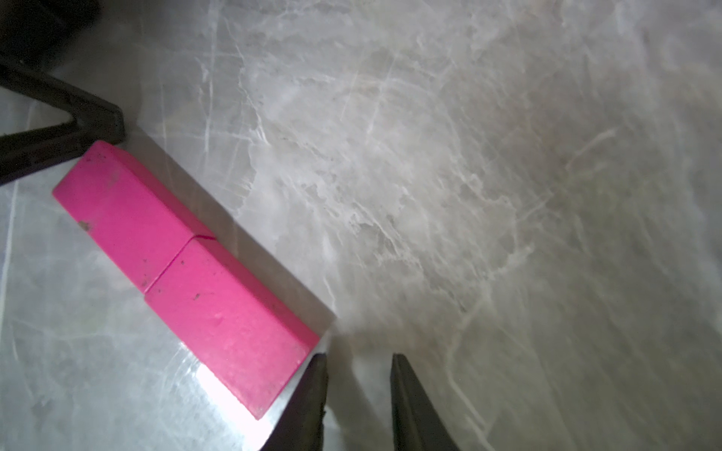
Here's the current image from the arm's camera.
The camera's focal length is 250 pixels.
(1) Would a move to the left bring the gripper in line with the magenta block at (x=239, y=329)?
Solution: yes
